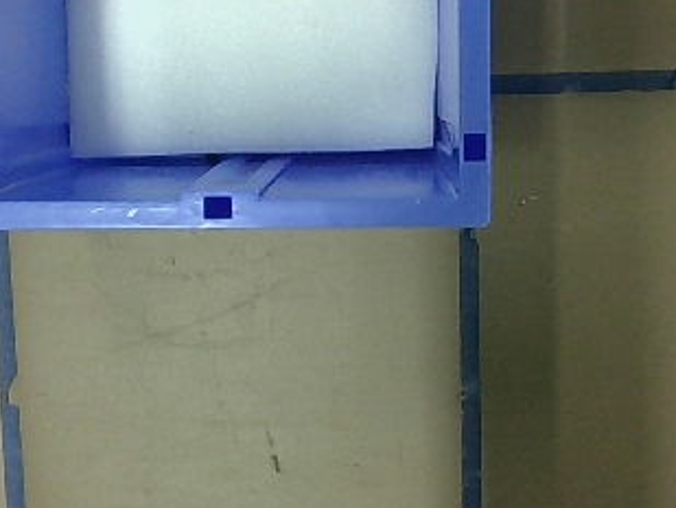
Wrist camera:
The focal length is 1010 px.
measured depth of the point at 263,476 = 539 mm
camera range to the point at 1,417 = 541 mm
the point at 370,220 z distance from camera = 368 mm
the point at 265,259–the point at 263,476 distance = 115 mm
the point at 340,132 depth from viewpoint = 470 mm
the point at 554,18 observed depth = 487 mm
